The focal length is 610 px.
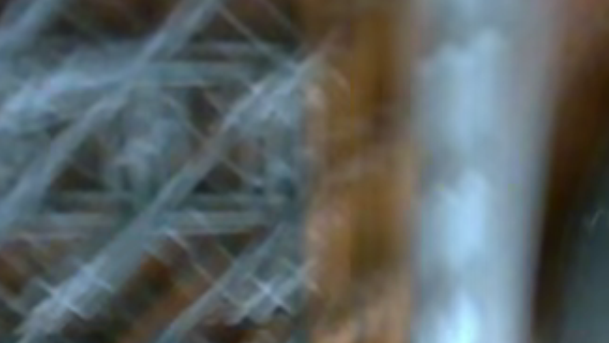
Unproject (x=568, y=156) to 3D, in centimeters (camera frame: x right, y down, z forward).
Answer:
(10.9, -0.6, 23.8)

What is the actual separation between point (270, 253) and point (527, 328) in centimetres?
11.8

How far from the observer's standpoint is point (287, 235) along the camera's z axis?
0.25 meters

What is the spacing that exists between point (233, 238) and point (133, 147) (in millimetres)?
51

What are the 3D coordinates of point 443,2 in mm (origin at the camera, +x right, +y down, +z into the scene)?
(51, -62, 221)

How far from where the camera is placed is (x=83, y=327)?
26.4 cm

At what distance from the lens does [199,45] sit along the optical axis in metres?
0.23

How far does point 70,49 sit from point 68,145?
35 millimetres

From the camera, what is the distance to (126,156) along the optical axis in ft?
0.80

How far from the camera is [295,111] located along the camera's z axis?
0.768 ft

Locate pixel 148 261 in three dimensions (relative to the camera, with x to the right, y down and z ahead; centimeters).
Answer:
(-6.0, 3.6, 25.5)

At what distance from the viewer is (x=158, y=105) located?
0.783 feet

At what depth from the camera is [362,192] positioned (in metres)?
0.24

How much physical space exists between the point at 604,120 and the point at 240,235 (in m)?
0.15

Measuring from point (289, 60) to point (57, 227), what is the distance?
112 millimetres

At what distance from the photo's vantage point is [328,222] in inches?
9.64

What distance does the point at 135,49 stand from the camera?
0.762ft

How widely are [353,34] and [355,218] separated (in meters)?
0.07
